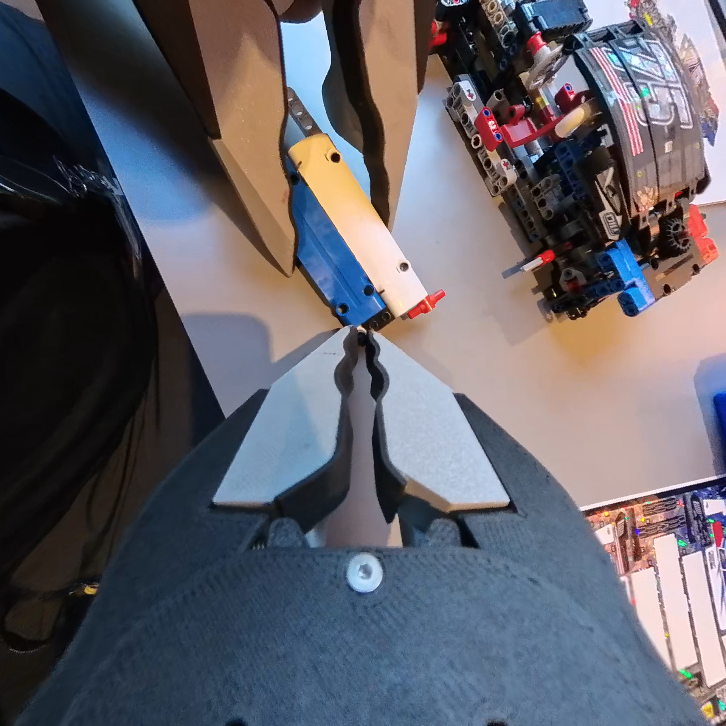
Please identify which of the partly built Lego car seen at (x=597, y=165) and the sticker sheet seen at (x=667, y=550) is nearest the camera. The partly built Lego car.
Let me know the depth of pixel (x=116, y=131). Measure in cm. Roughly 14.8 cm.
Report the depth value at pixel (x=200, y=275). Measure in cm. Roughly 15.1 cm.
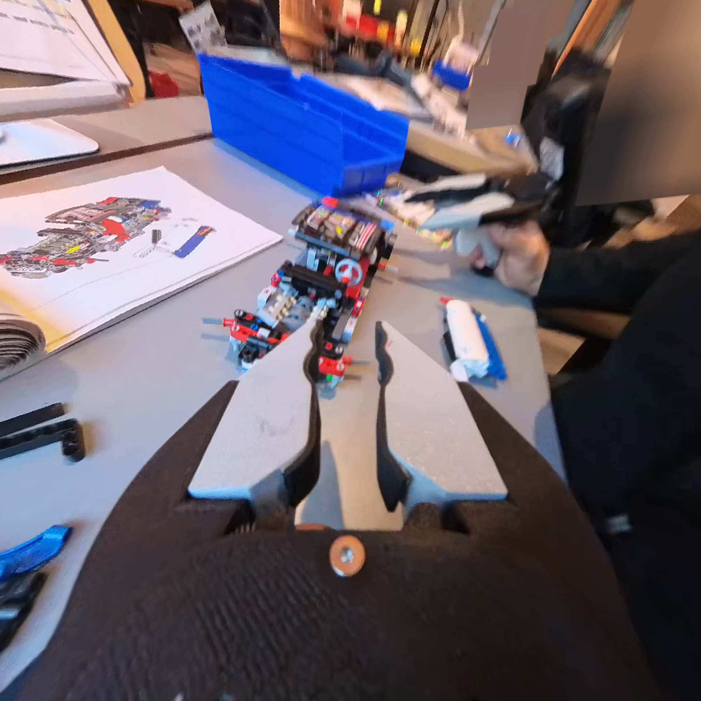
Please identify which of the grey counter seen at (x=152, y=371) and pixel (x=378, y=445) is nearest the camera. Pixel (x=378, y=445).
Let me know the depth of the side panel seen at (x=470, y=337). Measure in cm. Roughly 28.5 cm.
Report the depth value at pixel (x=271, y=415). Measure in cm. Roughly 8.2 cm.
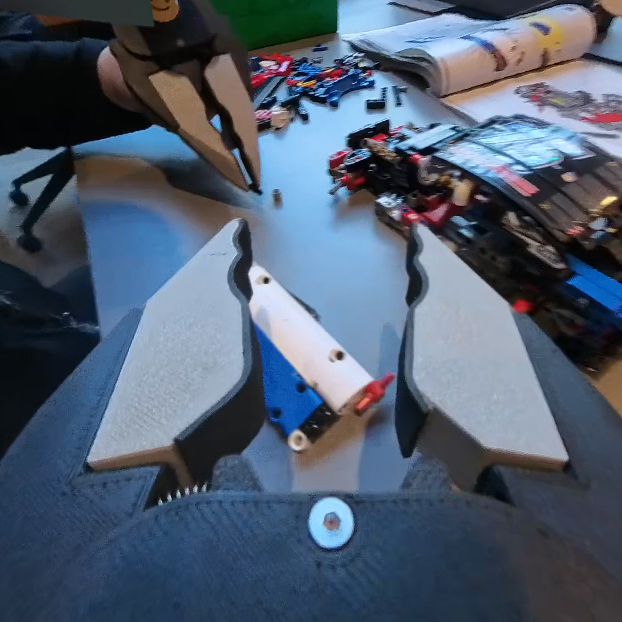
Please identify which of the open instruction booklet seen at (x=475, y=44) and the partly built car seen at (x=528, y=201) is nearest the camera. The partly built car.
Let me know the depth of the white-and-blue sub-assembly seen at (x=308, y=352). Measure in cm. Roughly 19.4 cm.
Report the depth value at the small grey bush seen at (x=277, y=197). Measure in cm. Roughly 30.4 cm.
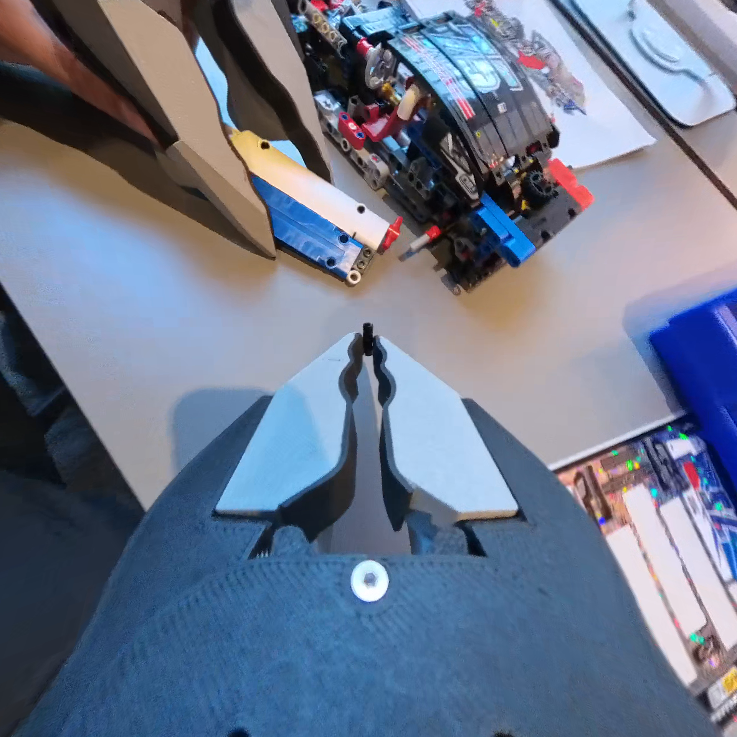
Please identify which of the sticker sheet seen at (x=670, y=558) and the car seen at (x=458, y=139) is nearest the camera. The car.
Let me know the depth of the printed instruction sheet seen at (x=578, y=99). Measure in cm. Roughly 31.3 cm.
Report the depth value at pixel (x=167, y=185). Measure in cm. Roughly 18.1 cm.
